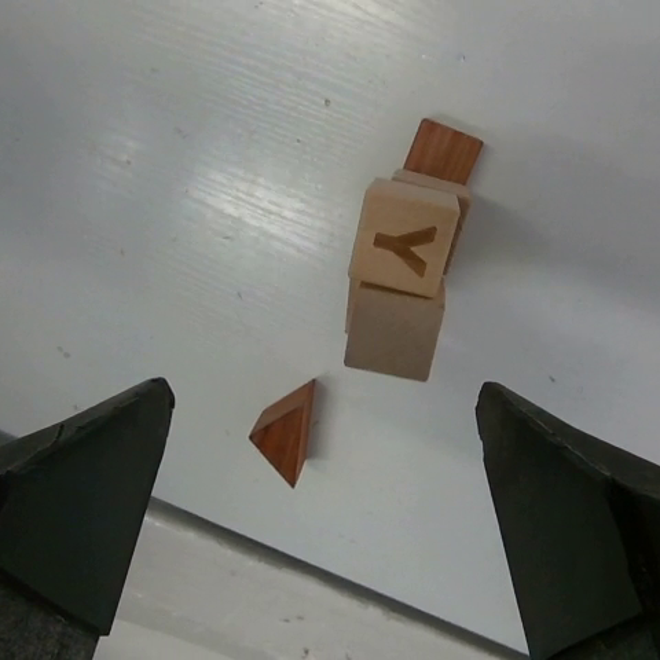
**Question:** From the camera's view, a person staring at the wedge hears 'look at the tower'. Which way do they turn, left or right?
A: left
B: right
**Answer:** B

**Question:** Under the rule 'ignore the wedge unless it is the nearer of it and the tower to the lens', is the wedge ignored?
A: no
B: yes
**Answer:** B

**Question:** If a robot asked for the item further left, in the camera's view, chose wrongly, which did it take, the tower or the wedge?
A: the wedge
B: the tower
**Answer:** B

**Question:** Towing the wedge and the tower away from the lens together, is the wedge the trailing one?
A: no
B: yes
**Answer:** A

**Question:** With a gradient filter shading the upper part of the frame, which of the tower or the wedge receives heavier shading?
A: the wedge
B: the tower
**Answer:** B

